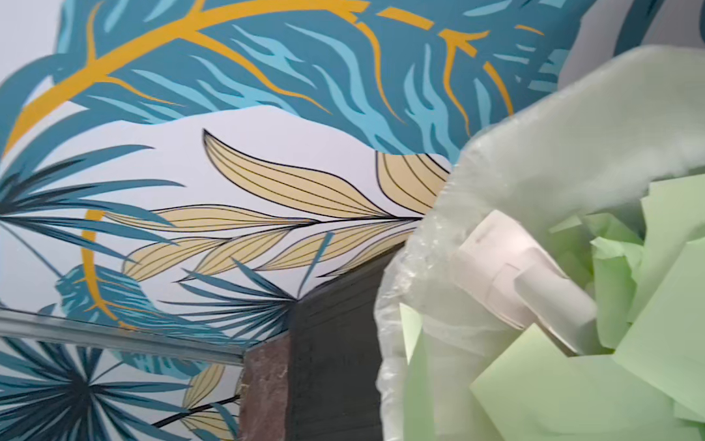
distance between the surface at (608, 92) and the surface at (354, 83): 23.3 centimetres
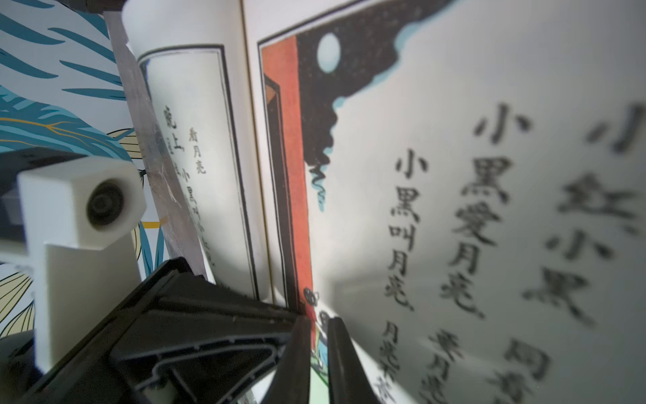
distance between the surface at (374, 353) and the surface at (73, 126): 65.9 centimetres
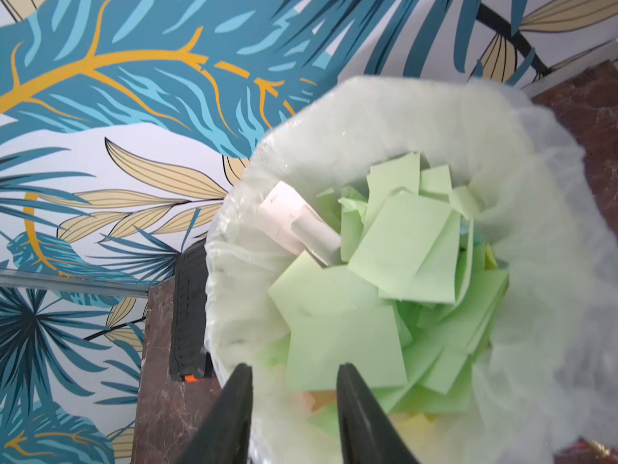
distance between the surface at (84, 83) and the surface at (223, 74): 16.3 centimetres
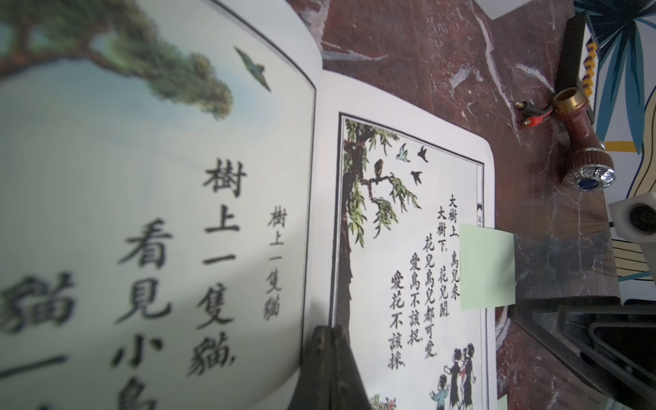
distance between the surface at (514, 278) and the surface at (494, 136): 11.3 centimetres
